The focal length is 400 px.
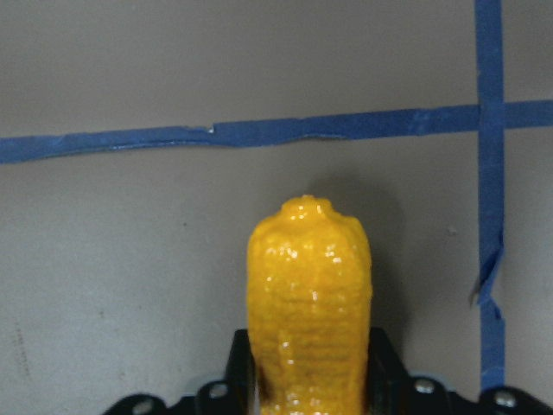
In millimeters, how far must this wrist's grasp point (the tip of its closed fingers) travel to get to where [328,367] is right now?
37

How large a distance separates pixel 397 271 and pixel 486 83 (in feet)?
0.26

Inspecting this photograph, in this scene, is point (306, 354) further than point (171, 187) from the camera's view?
No

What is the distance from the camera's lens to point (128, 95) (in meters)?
0.15

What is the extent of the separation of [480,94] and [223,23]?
0.324ft

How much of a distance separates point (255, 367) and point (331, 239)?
5.2cm

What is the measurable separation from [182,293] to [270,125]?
0.07 metres

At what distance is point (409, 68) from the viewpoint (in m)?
0.15

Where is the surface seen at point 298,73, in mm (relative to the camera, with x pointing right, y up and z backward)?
(6, 48, -148)

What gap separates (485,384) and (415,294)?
49 mm

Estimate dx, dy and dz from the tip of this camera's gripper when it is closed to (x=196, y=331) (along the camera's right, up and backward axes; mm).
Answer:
(-45, 9, 0)

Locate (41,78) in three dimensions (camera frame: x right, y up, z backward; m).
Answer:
(-0.090, 0.047, -0.148)

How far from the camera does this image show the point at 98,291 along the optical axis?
0.16 meters

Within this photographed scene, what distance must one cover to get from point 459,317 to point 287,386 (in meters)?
0.08

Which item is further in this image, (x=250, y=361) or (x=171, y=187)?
(x=171, y=187)

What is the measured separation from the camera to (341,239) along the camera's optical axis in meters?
0.12

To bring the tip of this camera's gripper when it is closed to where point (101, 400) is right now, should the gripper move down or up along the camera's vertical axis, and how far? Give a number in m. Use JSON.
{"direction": "down", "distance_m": 0.021}

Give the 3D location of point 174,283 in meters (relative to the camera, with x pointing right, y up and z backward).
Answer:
(-0.042, -0.031, -0.158)

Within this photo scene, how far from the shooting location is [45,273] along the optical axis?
0.517ft

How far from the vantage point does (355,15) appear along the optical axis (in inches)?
5.71

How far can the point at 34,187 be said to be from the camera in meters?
0.15

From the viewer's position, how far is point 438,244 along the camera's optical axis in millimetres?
155

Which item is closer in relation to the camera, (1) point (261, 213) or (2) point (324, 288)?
(2) point (324, 288)

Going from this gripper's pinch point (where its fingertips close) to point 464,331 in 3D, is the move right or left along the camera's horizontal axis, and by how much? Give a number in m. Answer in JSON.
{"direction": "right", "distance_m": 0.062}

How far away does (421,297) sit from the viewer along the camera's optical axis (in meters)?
0.16
